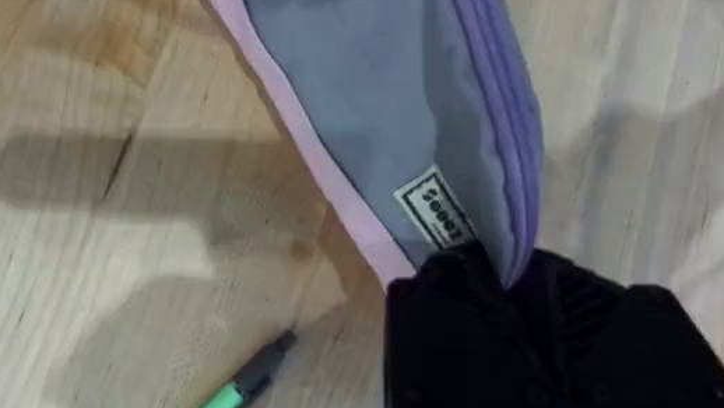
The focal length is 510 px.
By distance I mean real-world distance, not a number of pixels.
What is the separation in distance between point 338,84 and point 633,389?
0.441ft

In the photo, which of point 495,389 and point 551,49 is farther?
point 551,49

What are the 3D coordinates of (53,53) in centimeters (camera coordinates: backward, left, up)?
(-20.9, 12.4, 6.0)

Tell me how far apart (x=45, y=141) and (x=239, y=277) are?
0.09 m

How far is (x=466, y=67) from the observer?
0.17 meters

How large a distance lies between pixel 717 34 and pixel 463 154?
29.0 cm

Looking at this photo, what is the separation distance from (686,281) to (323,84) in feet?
0.90

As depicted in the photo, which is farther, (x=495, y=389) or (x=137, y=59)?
(x=137, y=59)

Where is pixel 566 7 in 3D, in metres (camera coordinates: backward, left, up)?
(-0.303, -0.122, 0.116)

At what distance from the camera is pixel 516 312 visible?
14.8 cm

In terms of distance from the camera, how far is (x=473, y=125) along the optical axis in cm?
16.8

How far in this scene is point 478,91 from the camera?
165mm

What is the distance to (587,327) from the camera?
142 mm

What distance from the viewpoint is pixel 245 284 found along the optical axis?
0.23m

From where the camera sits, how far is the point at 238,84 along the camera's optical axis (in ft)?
0.77

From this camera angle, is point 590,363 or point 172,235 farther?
point 172,235

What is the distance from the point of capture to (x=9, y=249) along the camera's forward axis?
0.651 ft
